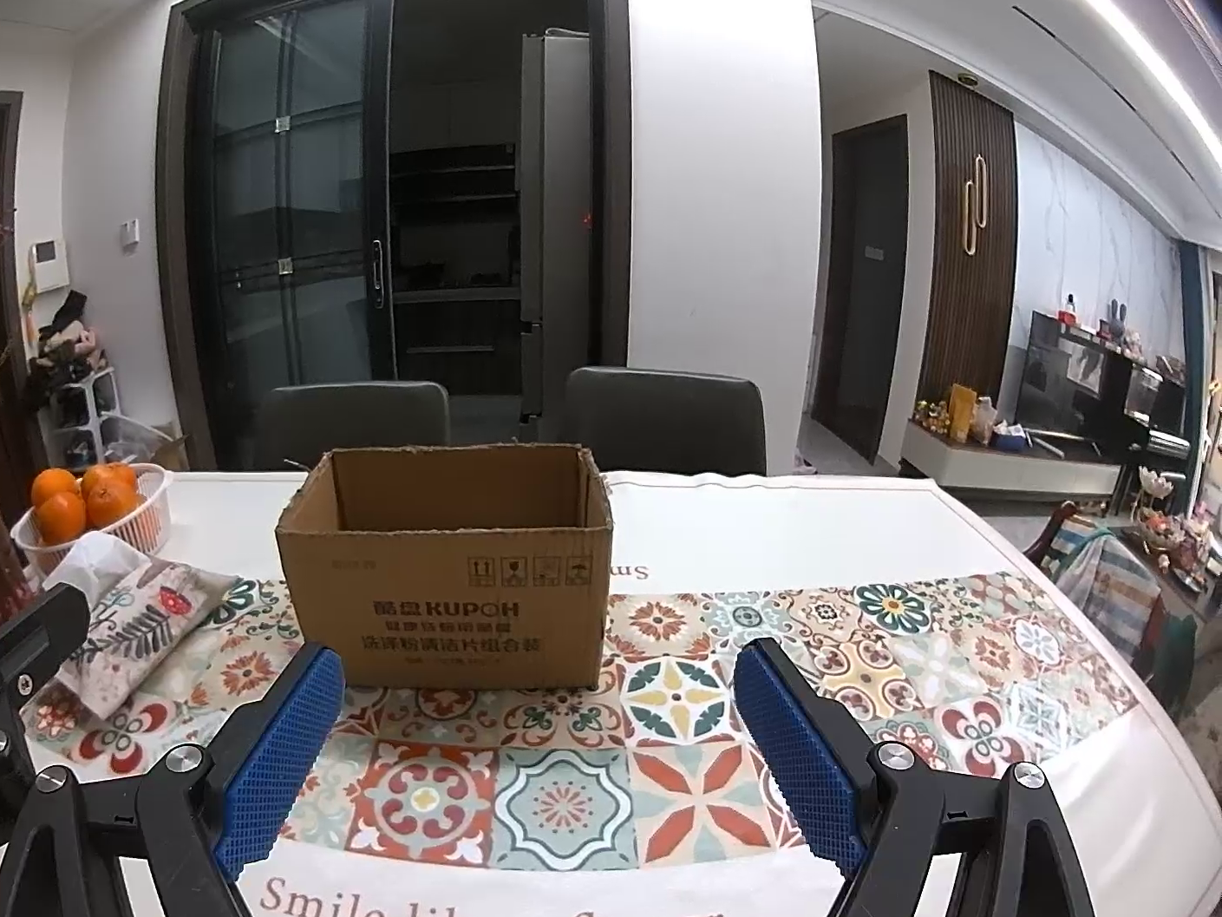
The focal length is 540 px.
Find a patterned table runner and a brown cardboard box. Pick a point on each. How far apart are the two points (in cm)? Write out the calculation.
Patterned table runner: pixel (637, 772), depth ≈ 32.9 cm
Brown cardboard box: pixel (439, 568), depth ≈ 34.3 cm
Offset across the image ≈ 19.4 cm
Depth offset = 34.3 − 32.9 = 1.4 cm
Straight-line distance = √(offset across the image² + depth offset²) = √(19.4² + 1.4²) = 19.5 cm
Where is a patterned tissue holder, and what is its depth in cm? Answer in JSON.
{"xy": [164, 599], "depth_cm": 40.7}
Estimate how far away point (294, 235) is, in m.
1.446
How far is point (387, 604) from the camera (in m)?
0.356
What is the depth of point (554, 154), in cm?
143.2
